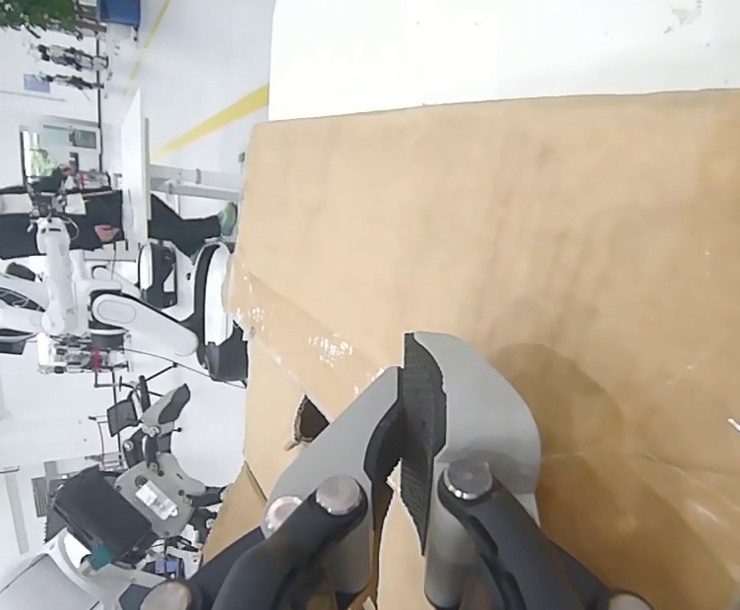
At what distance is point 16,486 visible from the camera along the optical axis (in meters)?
5.756

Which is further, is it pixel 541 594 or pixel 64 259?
pixel 64 259

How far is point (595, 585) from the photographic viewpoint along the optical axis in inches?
2.61

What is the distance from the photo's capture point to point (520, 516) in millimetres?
74

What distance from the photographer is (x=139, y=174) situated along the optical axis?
196.4cm

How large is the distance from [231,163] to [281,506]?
10.468 ft

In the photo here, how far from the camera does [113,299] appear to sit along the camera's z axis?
205.3 cm

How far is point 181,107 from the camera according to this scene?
4069 millimetres

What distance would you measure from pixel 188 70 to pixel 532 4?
4191mm

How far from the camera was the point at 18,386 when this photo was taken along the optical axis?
18.927ft

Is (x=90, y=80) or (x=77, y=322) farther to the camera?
(x=90, y=80)

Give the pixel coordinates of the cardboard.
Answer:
[632,261]

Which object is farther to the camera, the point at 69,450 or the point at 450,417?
the point at 69,450

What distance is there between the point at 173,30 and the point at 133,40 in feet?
5.698

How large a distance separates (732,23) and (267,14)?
281.2cm

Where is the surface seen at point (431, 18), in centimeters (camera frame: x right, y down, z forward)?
(4.9, -23.3, 41.5)

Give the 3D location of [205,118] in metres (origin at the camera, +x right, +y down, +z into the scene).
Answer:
(-1.141, -1.256, 3.541)

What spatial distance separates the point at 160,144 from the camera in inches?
181.98
